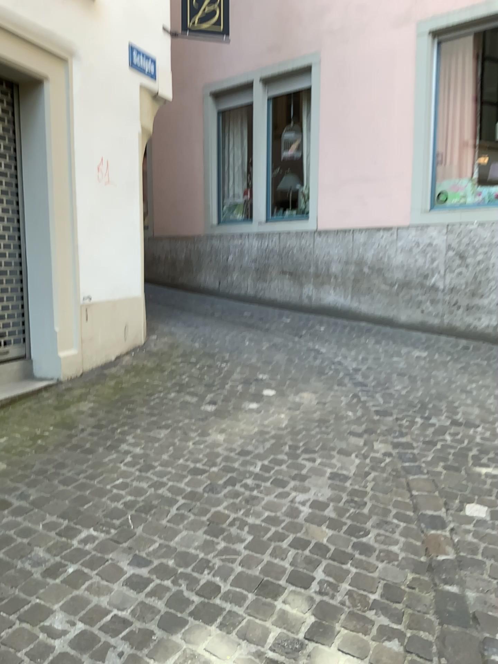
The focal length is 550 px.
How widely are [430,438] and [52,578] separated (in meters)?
2.21

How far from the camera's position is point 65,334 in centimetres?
448

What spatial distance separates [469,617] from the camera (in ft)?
6.12

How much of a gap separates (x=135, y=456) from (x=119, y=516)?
60 cm

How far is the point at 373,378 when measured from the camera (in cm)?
450

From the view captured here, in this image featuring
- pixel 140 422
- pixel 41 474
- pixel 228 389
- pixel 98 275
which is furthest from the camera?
pixel 98 275

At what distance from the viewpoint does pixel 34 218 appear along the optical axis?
14.2ft

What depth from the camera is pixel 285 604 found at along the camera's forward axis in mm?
1907

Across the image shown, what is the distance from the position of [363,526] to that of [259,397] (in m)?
1.74

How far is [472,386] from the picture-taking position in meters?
4.25

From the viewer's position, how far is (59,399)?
3.95 metres

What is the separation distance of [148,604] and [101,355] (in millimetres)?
3176

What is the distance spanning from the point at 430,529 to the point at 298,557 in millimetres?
613

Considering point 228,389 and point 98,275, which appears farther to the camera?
point 98,275

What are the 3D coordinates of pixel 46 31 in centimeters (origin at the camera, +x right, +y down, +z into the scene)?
(-145, -214, 396)

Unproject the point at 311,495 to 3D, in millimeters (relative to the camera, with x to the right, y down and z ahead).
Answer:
(291, 785, 2627)

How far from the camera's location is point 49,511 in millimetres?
2488

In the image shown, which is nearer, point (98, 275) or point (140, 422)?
point (140, 422)

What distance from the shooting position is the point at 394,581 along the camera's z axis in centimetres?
203

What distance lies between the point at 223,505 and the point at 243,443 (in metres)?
0.69

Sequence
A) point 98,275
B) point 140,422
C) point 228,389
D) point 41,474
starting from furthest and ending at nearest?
point 98,275 > point 228,389 > point 140,422 > point 41,474

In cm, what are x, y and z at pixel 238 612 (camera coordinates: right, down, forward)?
(-4, 95, 187)

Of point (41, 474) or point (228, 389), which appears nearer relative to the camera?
point (41, 474)
